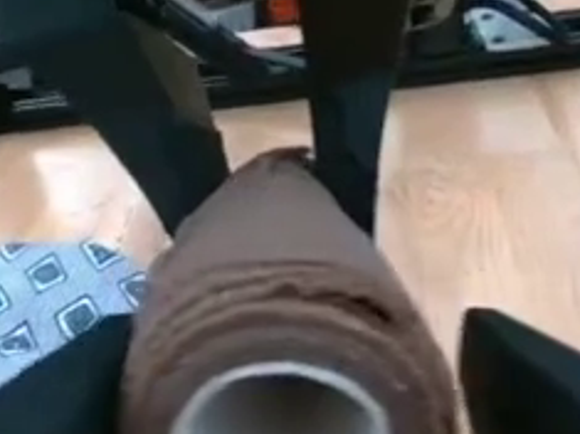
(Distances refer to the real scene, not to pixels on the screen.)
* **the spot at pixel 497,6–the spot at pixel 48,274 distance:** 16.3 inches
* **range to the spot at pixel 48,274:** 13.2 inches
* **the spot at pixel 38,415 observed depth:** 2.8 inches
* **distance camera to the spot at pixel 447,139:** 20.3 inches
